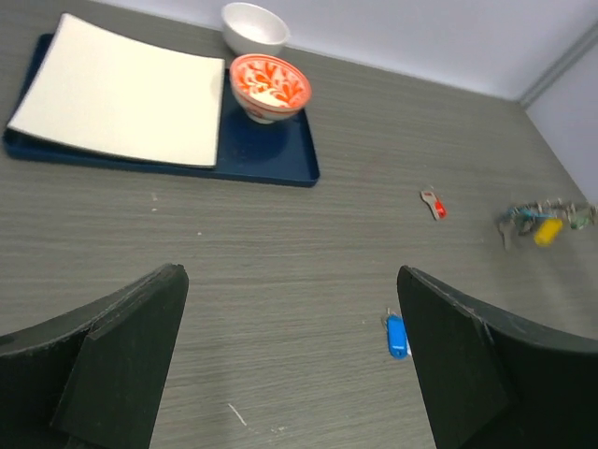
Give me the range from the camera to the point at (262, 333). Answer: Maybe 36.6 cm.
Give me the range from the camera to the point at (250, 283). Answer: Maybe 39.1 cm.
Give me the range from the camera to the point at (408, 88). Answer: Maybe 75.2 cm.
Give me the range from the camera to the point at (123, 116). Answer: Maybe 42.9 cm.
Give me the range from the camera to the point at (369, 358). Answer: Maybe 39.3 cm.
Give me the range from the camera to the point at (165, 299). Answer: Maybe 12.4 cm.
Please report the distance between the lens and the point at (160, 133). Answer: Roughly 43.5 cm.
Could you work out the distance between the point at (250, 283) and the point at (408, 88)? Answer: Straight line: 57.1 cm.
